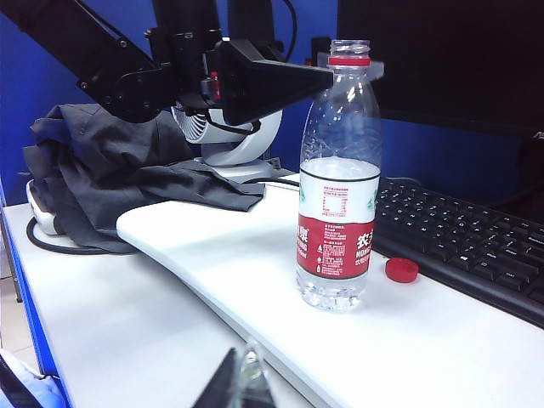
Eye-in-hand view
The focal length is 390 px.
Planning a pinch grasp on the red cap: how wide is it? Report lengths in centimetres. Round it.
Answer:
3
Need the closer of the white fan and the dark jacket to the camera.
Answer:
dark jacket
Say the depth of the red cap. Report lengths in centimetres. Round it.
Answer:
40
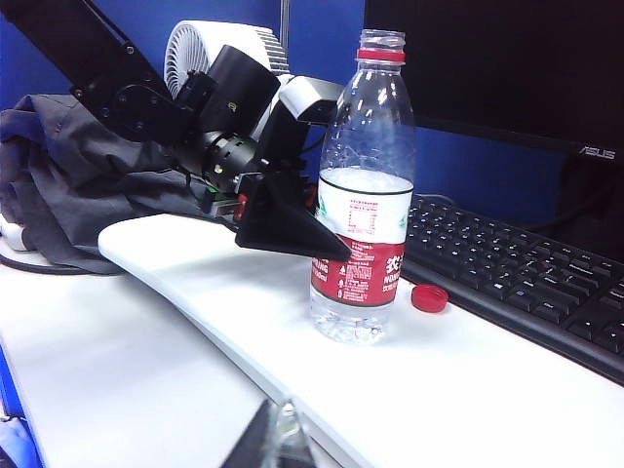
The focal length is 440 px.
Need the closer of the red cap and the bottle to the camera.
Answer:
bottle
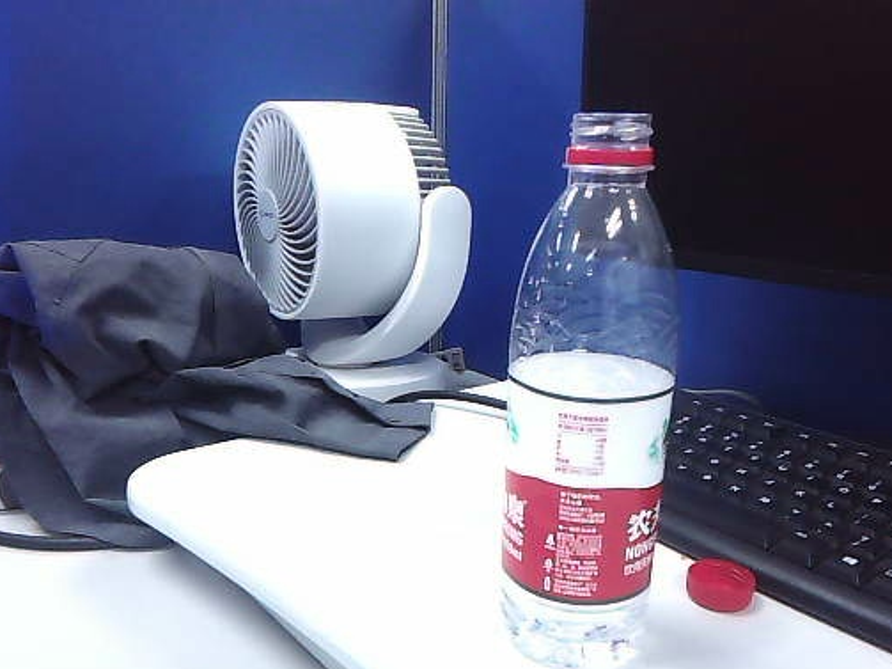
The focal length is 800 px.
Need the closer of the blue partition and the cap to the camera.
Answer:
cap
